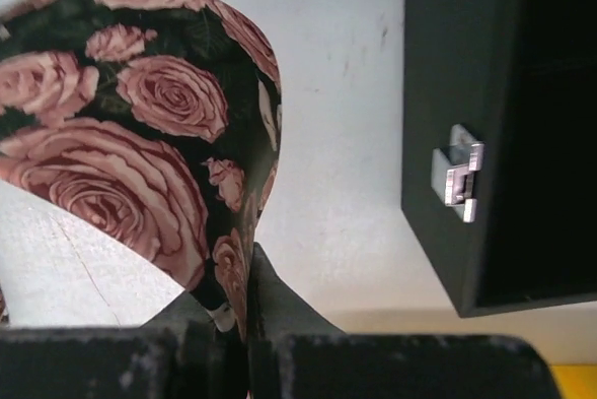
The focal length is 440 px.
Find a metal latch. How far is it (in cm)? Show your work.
Location: (456, 161)
Edges: (451, 206), (462, 126)
Span in pixels = √((462 − 451)² + (206 − 126)²) = 81 px
True span ≈ 2.6 cm
Distance = focal length × true span / span in pixels = 440 × 2.6 / 81 = 14.1 cm
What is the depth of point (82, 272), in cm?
25.9
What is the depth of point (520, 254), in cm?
17.3
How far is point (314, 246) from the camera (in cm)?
25.1
